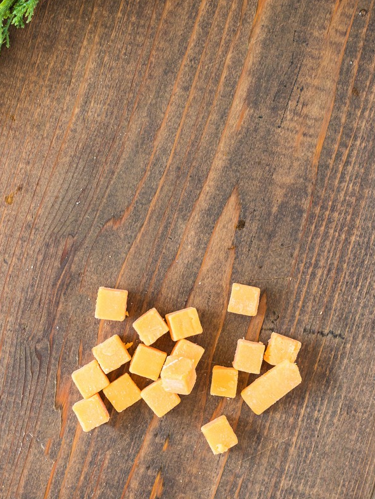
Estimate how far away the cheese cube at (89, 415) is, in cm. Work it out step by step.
Endpoints: (84, 398), (98, 426)
True size ≈ 1.6 cm
Size in pixels = √((98 − 84)² + (426 − 398)²) = 31 px
Focal length ≈ 1640 px
Depth = focal length × true size / size in pixels = 1640 × 1.6 / 31 = 84.6 cm
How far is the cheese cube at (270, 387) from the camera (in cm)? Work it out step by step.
Endpoints: (247, 404), (297, 366)
True size ≈ 3.2 cm
Size in pixels = √((297 − 247)² + (404 − 366)²) = 63 px
Depth = focal length × true size / size in pixels = 1640 × 3.2 / 63 = 83.3 cm
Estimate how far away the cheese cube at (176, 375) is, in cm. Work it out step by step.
Endpoints: (181, 356), (181, 395)
True size ≈ 1.9 cm
Size in pixels = 395 − 356 = 39 px
Depth = focal length × true size / size in pixels = 1640 × 1.9 / 39 = 79.9 cm
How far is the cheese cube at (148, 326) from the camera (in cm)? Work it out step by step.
Endpoints: (139, 337), (163, 317)
True size ≈ 1.6 cm
Size in pixels = √((163 − 139)² + (337 − 317)²) = 31 px
Depth = focal length × true size / size in pixels = 1640 × 1.6 / 31 = 84.6 cm
